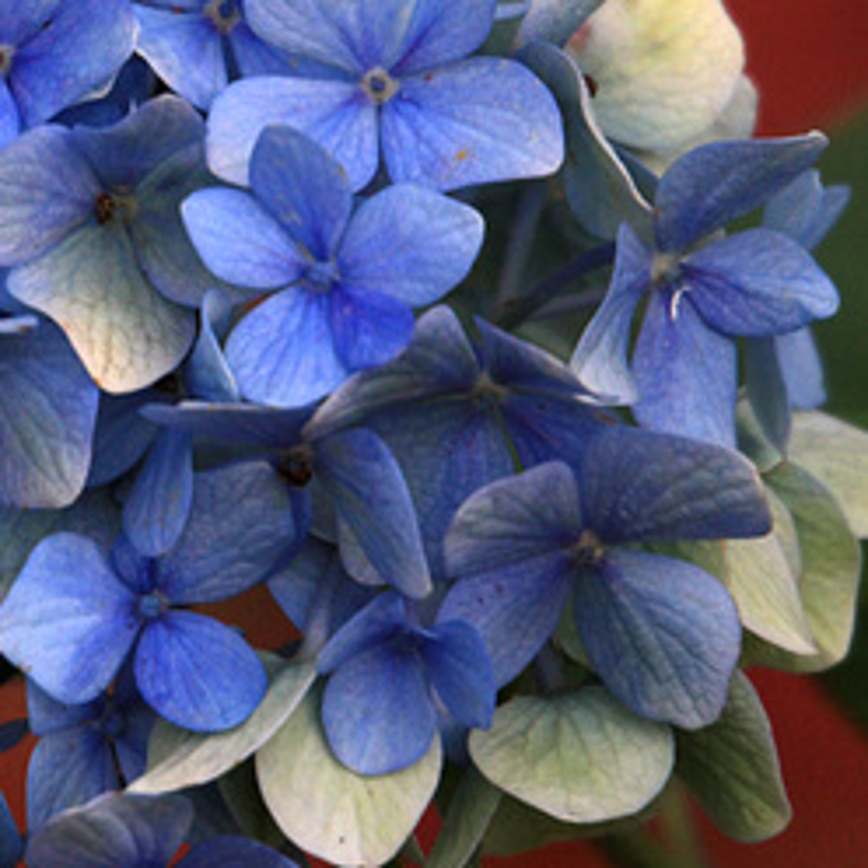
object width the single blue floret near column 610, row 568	2.8 centimeters
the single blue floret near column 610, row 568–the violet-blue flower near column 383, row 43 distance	5.9 centimeters
